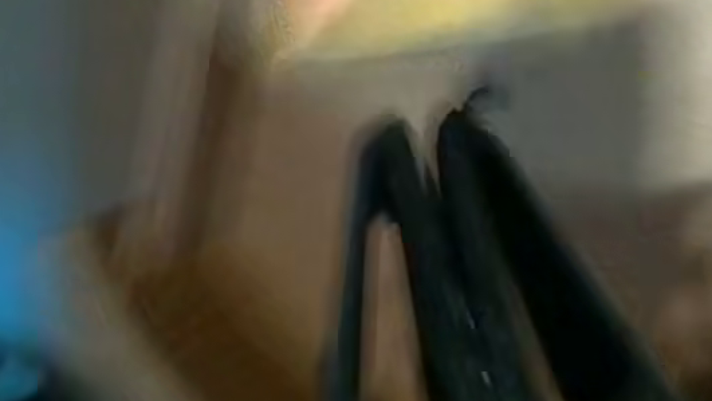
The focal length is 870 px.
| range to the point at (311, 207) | 437 millimetres |
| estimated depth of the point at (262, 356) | 429 millimetres |
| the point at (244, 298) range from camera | 438 millimetres |
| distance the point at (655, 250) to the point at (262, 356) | 189 millimetres |
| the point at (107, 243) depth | 395 millimetres |
